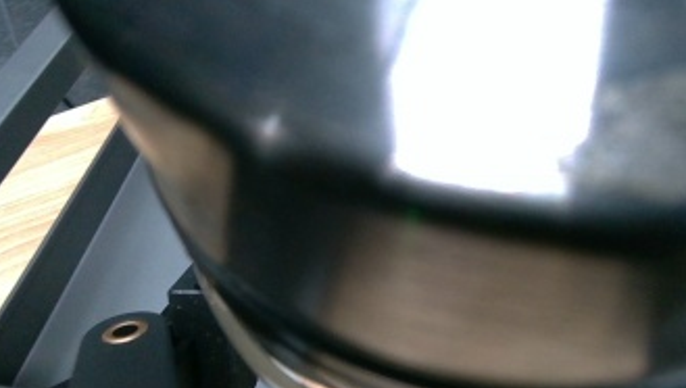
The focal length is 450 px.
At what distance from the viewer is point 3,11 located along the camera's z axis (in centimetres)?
143.2

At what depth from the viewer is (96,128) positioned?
35.7 cm

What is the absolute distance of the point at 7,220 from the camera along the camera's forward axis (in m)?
0.32

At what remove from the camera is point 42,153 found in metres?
0.35

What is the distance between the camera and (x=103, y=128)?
1.171 feet

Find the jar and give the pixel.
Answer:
[428, 309]
